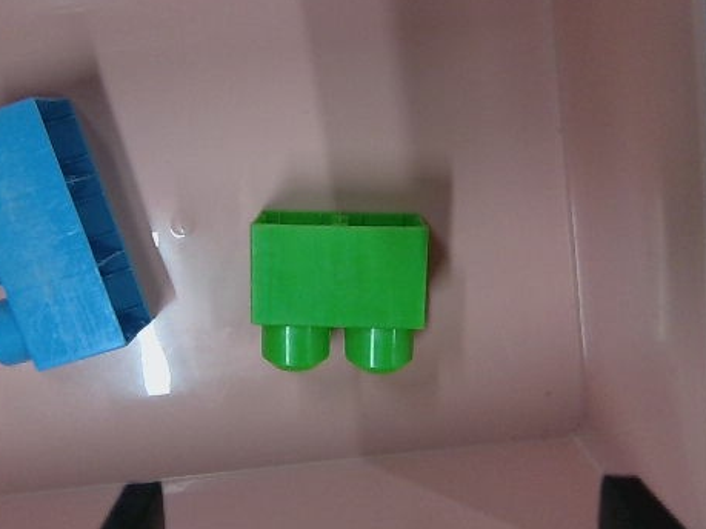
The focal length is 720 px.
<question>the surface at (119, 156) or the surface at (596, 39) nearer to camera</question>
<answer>The surface at (596, 39).</answer>
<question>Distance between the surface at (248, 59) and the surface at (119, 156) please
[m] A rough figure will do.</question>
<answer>0.06 meters.</answer>
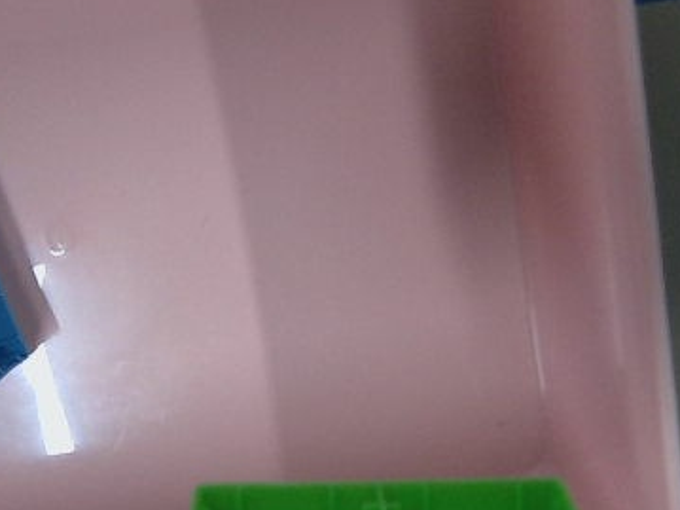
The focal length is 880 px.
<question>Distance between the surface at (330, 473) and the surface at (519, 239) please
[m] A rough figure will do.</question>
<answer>0.09 meters.</answer>
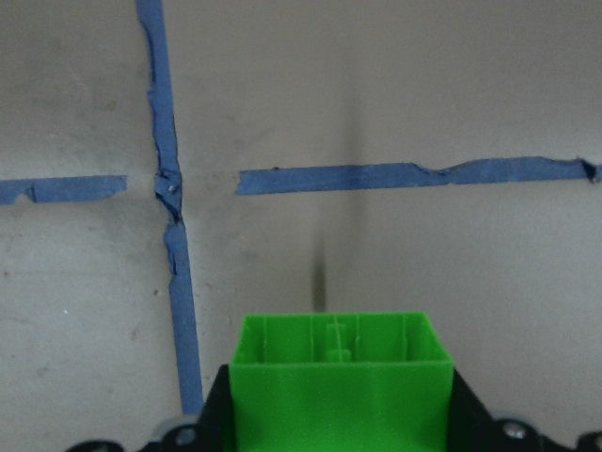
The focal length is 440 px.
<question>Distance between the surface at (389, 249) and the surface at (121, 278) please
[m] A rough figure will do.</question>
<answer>0.12 meters.</answer>
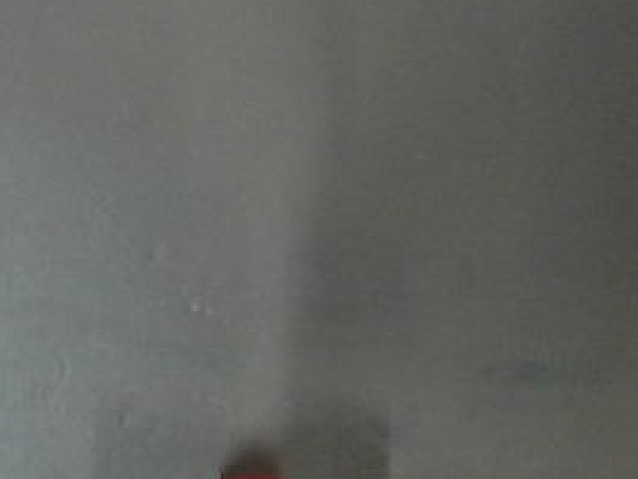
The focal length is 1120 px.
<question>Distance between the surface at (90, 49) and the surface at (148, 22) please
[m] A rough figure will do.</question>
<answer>0.01 meters.</answer>
